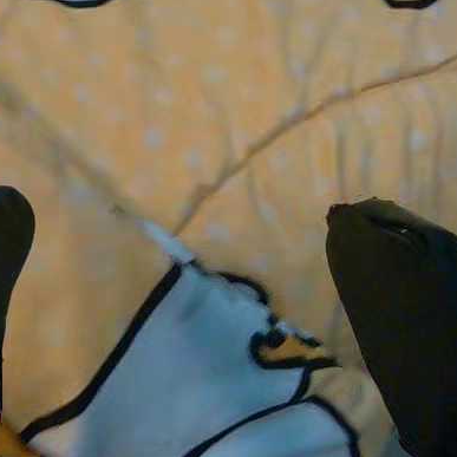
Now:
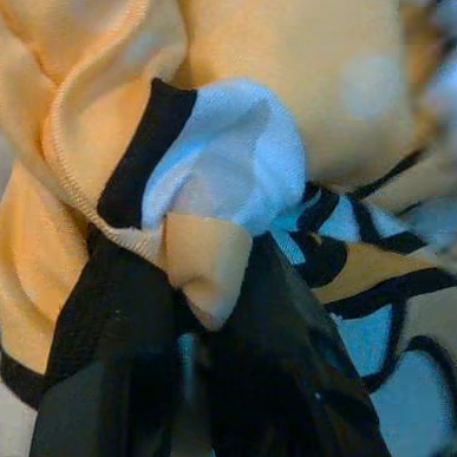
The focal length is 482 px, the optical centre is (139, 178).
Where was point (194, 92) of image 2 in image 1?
out of view
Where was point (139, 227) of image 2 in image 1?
out of view
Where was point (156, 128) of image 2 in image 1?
out of view
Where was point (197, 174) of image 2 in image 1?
out of view
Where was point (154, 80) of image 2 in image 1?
out of view
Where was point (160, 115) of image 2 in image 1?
out of view
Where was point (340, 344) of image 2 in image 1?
on the gripper
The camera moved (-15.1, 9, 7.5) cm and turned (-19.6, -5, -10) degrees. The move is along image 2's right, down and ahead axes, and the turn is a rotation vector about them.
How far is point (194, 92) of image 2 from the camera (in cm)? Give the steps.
Same point in image 1: out of view, so can't triangulate
Depth by eye ≈ 6.7 cm
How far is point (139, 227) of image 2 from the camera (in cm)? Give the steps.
Same point in image 1: out of view, so can't triangulate
Depth by eye ≈ 6.6 cm
